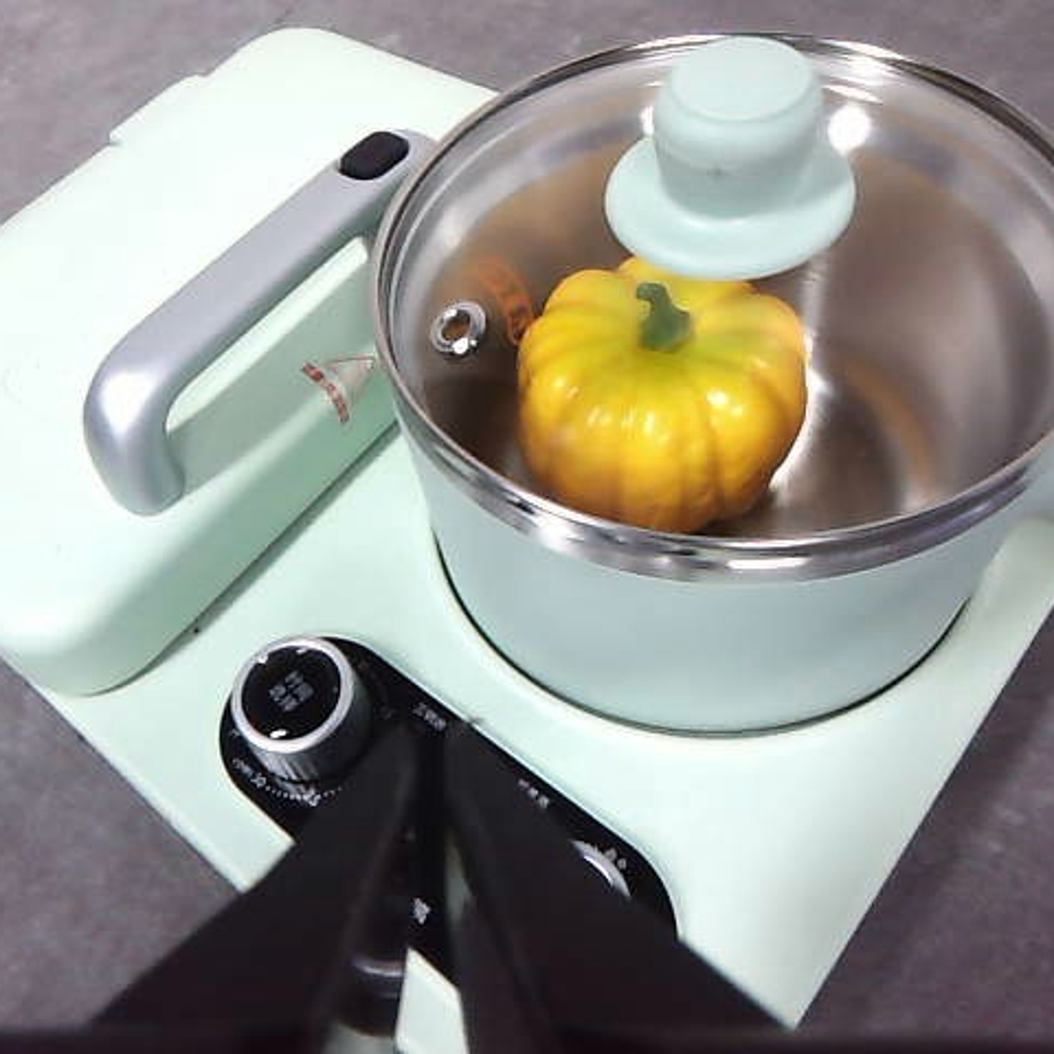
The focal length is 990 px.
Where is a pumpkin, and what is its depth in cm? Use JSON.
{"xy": [662, 394], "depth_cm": 25.5}
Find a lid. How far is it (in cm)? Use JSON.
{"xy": [738, 262], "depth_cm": 20.0}
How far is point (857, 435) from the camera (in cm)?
27.4
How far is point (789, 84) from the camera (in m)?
0.187
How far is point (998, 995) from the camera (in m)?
0.261
